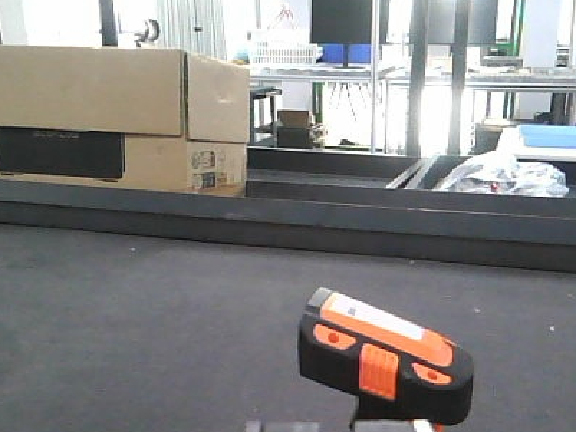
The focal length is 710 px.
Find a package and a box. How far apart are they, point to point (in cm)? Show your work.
Package: pixel (487, 174), depth ≈ 174.3 cm
Box: pixel (137, 118), depth ≈ 114.8 cm
Difference in the image plane ≈ 69.0 cm
Depth difference = 174.3 - 114.8 = 59.5 cm
Total distance = √(difference in the image plane² + depth difference²) = √(69.0² + 59.5²) = 91.1 cm
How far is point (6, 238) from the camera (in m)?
1.181
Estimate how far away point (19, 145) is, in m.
1.224
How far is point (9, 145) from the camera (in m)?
1.229
